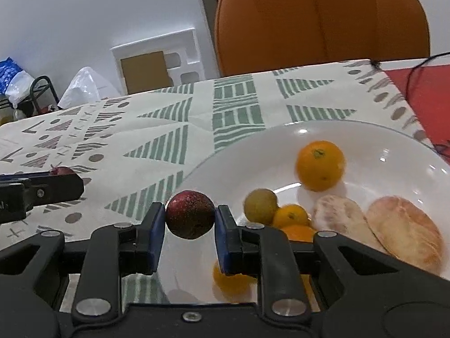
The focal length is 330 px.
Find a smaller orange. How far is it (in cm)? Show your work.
Location: (293, 214)
Edge pixels: (273, 218), (307, 213)
Size in the image = sqrt((307 - 273)^2 + (218 - 213)^2) = 34 px
Actual size: about 2.3 cm
Distance = focal length * actual size / size in the image = 330 * 2.3 / 34 = 22.3 cm
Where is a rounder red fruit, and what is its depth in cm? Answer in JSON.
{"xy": [191, 210], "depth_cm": 13.1}
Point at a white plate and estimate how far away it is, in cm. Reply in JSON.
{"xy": [384, 161], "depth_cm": 22.5}
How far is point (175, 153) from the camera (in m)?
0.35
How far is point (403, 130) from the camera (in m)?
0.26
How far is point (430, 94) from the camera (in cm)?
33.1
